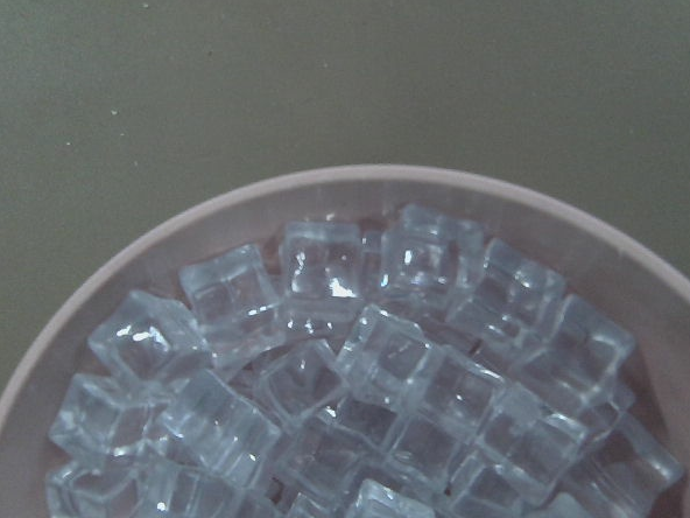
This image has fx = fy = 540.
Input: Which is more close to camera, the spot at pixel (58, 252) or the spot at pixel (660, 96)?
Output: the spot at pixel (660, 96)
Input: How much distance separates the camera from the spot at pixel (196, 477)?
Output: 15.5 cm
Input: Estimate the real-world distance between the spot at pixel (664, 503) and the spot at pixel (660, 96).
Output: 14.8 cm
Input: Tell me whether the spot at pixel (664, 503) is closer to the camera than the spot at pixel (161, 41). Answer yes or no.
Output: yes
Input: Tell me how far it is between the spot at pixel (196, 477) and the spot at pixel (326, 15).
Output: 18.4 cm
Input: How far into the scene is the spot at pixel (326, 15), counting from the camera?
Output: 22.9 cm
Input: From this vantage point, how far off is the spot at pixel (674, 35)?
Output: 20.9 cm
